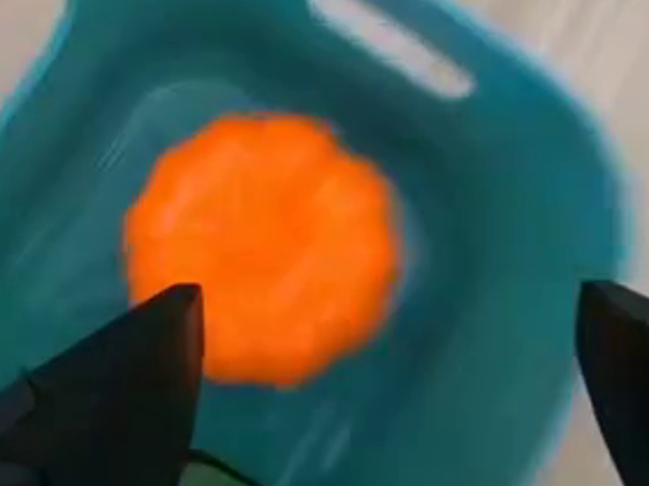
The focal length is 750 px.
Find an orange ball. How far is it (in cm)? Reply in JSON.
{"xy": [263, 248], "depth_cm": 15.3}
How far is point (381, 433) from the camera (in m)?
0.169
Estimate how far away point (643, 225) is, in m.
0.213
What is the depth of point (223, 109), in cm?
18.3
